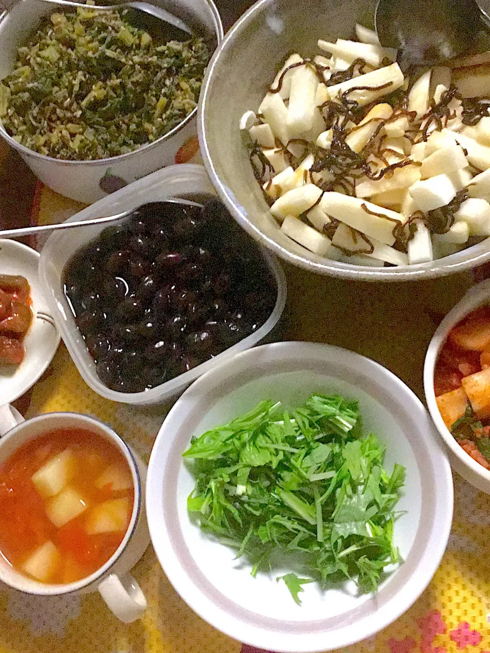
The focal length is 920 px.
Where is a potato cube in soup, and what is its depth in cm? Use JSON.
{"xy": [55, 474], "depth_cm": 55.6}
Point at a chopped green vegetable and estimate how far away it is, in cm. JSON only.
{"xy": [299, 490], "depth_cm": 52.9}
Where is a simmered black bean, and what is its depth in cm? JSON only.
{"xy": [167, 293], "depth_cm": 56.3}
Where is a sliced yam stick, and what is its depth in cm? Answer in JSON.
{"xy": [362, 216], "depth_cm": 51.4}
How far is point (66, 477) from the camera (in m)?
0.558
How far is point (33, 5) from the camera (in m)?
0.607
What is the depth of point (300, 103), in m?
0.533
